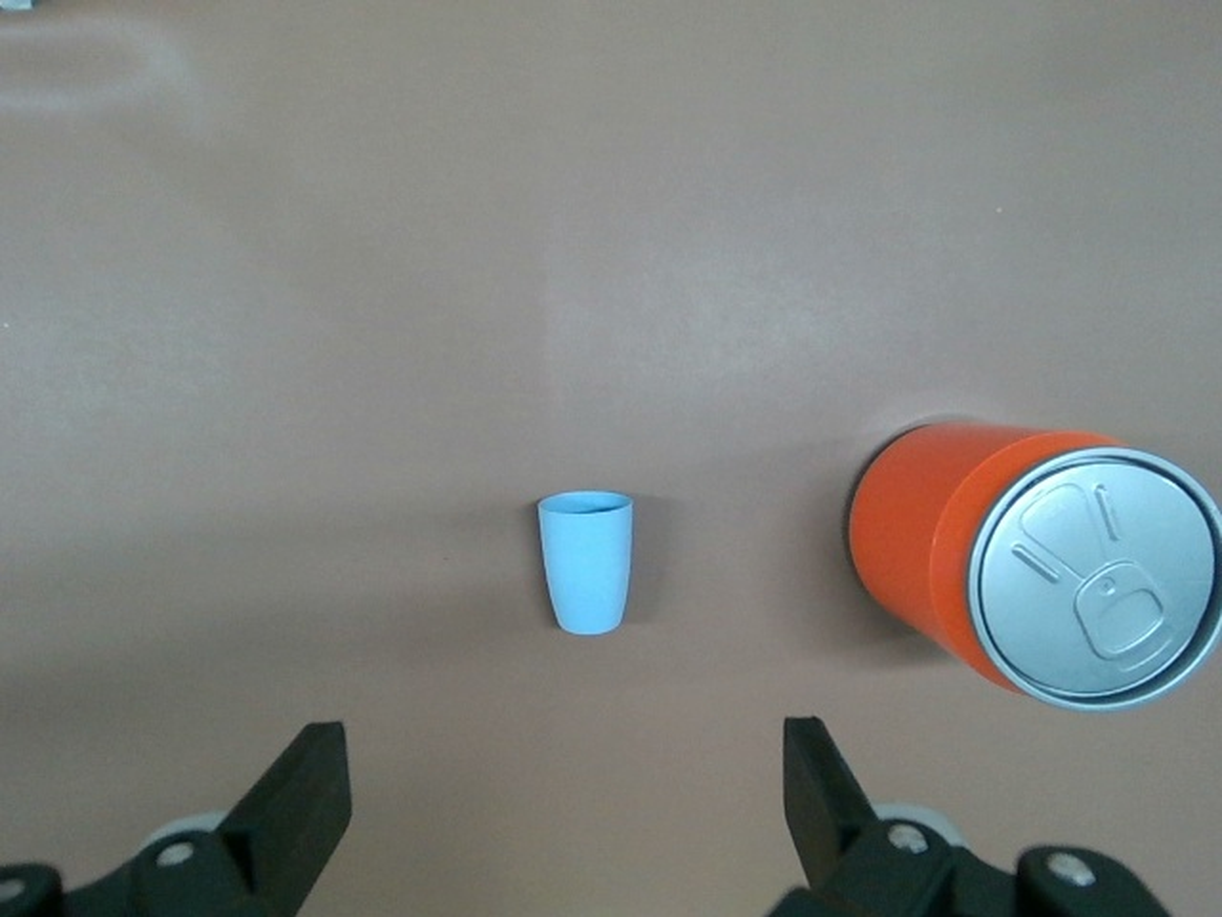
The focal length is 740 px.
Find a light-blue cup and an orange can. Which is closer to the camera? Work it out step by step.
Light-blue cup: at (583, 524), depth: about 58.7 cm
Orange can: at (1051, 553), depth: about 45.1 cm
Comparison: 45.1 < 58.7
Closer to the camera: orange can
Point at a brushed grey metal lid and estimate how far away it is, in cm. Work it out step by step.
Pixel: (1093, 581)
Edges: (1095, 449), (1095, 707)
Apparent span = 707 - 449 = 258 px
Actual span: about 16.5 cm
Depth = focal length * actual span / apparent span = 740 * 16.5 / 258 = 47.3 cm
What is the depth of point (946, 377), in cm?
63.9
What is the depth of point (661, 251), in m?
0.628
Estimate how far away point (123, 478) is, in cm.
64.4
